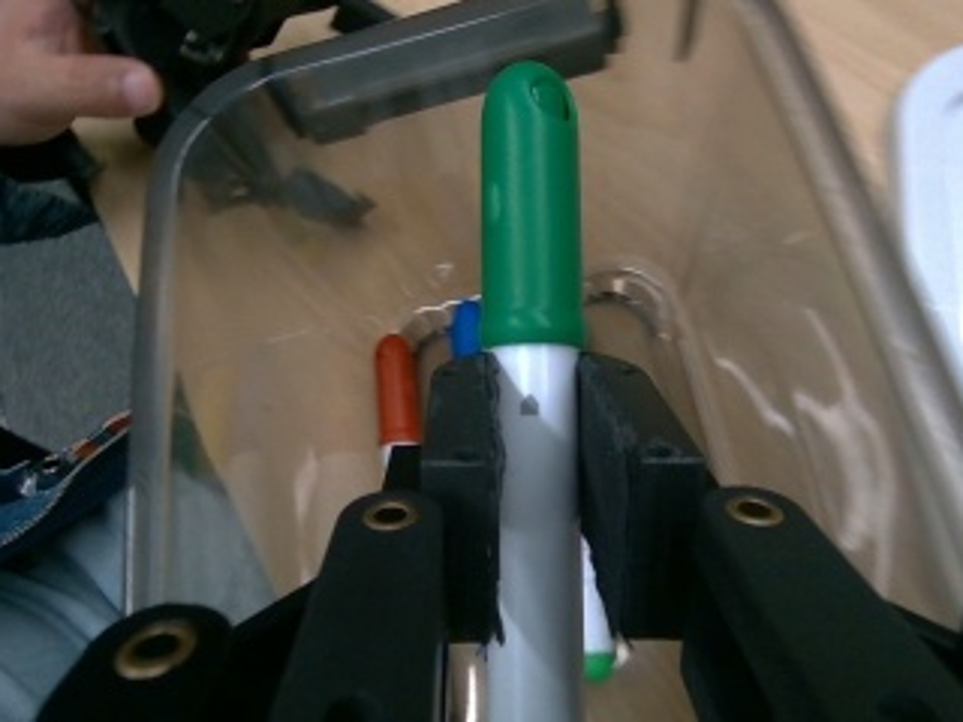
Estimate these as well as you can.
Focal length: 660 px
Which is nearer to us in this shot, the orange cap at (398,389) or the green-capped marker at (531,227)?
green-capped marker
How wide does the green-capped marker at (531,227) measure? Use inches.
0.7
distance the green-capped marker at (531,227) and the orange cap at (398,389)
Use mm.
161
